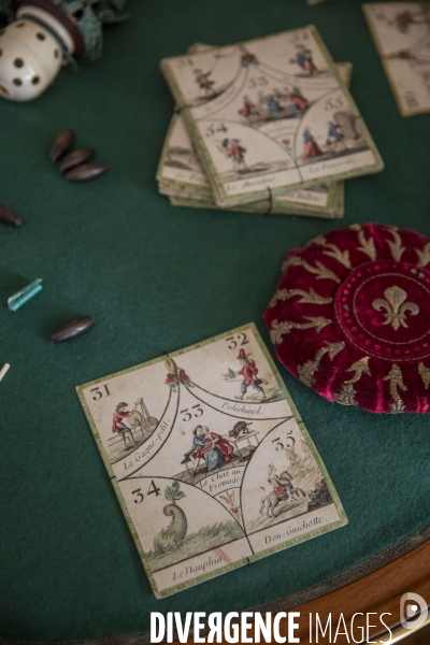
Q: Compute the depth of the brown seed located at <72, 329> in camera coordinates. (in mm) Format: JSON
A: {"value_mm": 473}
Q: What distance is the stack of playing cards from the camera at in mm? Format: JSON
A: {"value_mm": 523}
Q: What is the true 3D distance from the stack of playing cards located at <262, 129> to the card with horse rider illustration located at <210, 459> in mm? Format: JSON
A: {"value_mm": 193}
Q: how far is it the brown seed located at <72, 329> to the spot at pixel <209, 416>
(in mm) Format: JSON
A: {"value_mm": 83}
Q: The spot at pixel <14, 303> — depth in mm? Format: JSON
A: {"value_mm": 481}
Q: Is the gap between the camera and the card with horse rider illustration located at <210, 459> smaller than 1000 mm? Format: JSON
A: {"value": true}
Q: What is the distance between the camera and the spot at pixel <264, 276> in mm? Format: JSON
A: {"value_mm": 502}
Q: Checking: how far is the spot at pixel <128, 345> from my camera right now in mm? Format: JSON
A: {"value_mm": 481}
